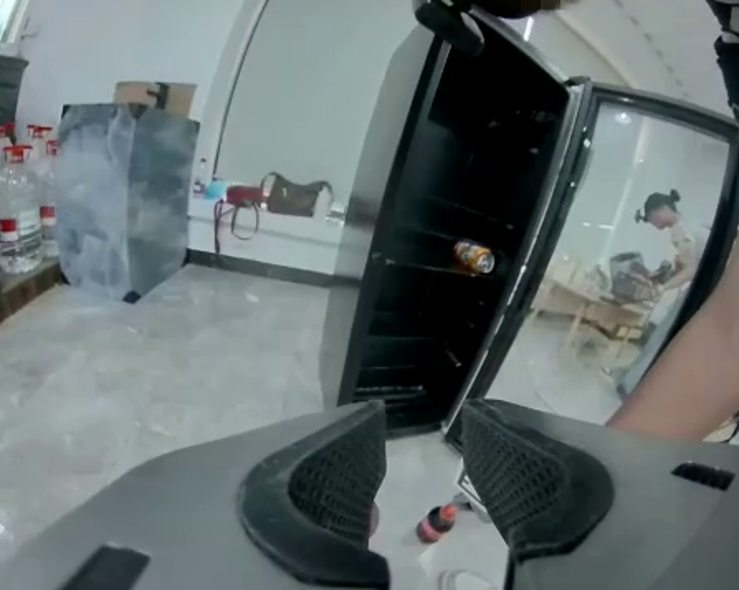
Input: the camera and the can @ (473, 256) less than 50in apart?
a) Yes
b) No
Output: a) Yes
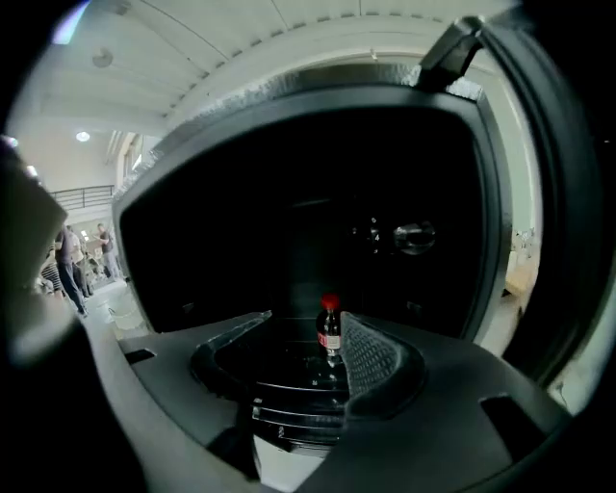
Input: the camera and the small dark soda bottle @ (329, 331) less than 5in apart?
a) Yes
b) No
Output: b) No
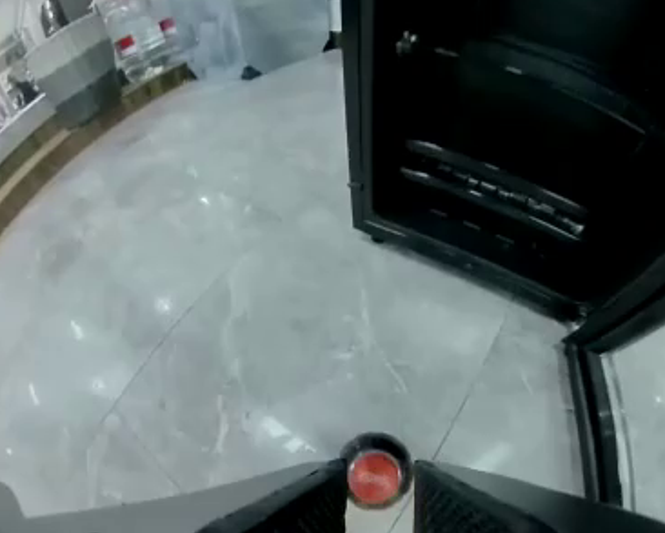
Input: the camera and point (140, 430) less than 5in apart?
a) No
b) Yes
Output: a) No
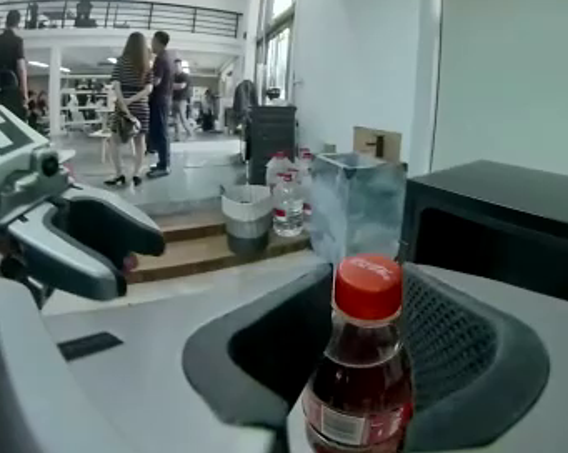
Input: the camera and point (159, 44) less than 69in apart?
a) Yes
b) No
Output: b) No
